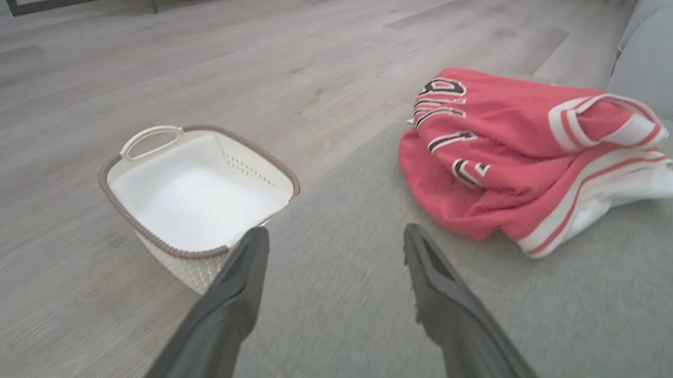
Input: Depth to point 412,55, please. Give it in millimetres.
Output: 1460 millimeters
Input: Estimate how far from the lens point 203,228 is. Give it in millimetres.
Output: 553 millimeters
Input: distance from camera to point 397,1 in millimetres?
Output: 2109 millimeters
Input: Find the depth of point 224,332. Give it in millimetres.
Output: 70 millimeters
Input: Does point 650,172 lie beyond 100 millimeters of the camera?
Output: yes
Input: Distance of point 224,332 relative to point 412,55 in millimetres?
Output: 1547 millimeters
Input: What is the depth separation between point 195,264 and point 126,44, the farther of the two in millimetres?
Output: 851 millimeters
